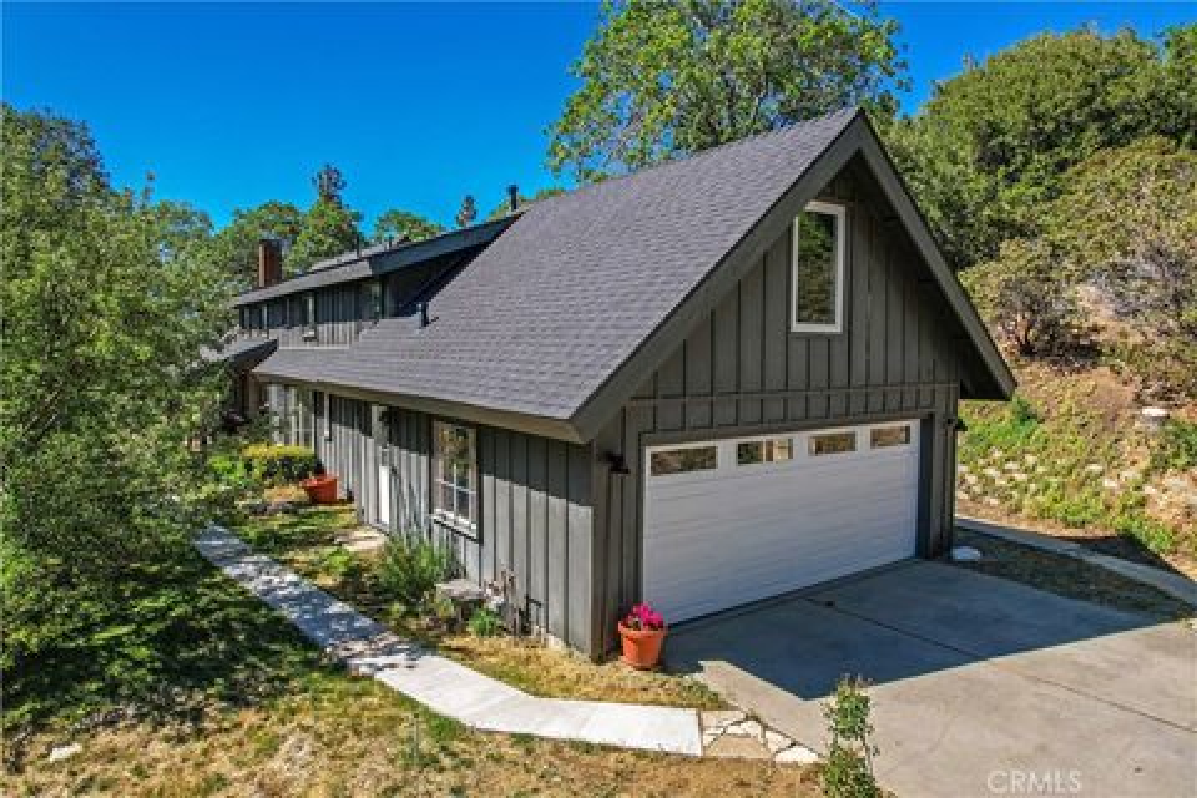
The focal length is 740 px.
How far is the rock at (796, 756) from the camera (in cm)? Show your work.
Opposite edges: (774, 754), (819, 759)
Physical size ≈ 34.1 cm
Apparent size = √((819 - 774)² + (759 - 754)²) = 45 px
Distance = focal length · physical size / apparent size = 740 · 34.1 / 45 = 560.8 cm
